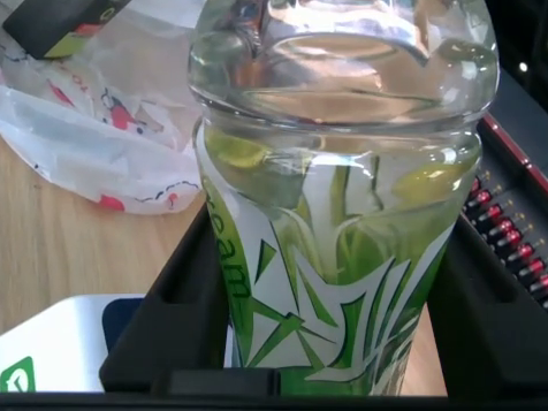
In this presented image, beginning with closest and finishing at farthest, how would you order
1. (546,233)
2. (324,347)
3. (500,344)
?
(500,344), (324,347), (546,233)

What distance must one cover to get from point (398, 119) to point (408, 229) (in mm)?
23

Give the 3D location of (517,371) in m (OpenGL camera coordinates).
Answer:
(0.042, -0.029, -0.062)

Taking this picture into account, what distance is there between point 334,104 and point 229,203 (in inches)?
1.12

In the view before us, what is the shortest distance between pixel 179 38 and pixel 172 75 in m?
0.042

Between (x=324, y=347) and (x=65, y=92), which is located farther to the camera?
(x=65, y=92)

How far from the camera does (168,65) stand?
1.447 ft

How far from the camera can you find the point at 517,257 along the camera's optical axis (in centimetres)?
140.5

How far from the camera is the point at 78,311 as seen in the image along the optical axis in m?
0.147

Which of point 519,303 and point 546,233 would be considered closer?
point 519,303

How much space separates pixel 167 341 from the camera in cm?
7.1

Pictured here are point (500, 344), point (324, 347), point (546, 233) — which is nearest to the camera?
point (500, 344)

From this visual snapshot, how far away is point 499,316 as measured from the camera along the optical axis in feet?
0.241

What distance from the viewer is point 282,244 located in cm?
7.7

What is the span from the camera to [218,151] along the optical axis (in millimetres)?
77

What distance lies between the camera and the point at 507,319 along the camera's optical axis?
0.073 m

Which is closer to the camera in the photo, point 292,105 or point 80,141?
point 292,105

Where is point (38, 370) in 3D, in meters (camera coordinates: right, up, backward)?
(-0.085, -0.060, -0.141)

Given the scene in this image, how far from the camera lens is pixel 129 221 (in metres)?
0.303

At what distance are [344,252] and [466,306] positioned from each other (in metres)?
0.029

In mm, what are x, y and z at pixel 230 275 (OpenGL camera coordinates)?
(-10, -16, -88)

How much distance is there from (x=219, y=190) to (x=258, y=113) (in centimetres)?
1.8

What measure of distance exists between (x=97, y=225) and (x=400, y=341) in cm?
23.8
